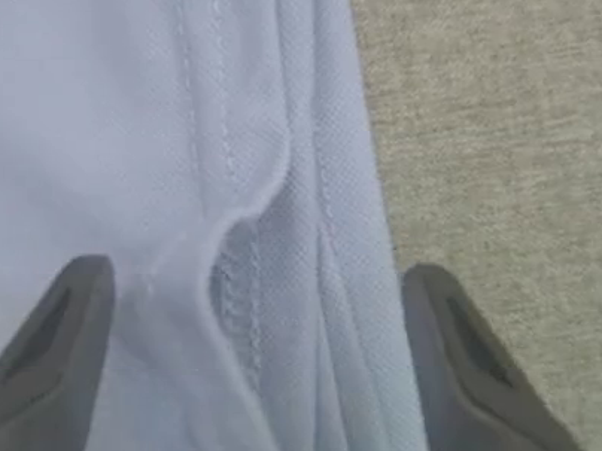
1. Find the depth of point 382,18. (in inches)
5.1 in
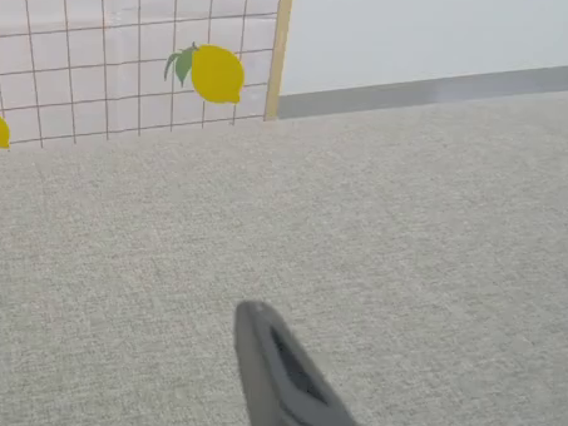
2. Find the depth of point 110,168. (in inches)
13.1 in
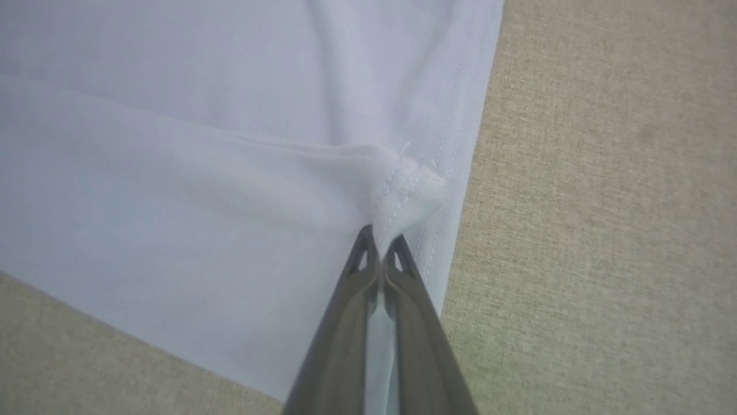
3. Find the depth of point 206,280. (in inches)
5.0 in
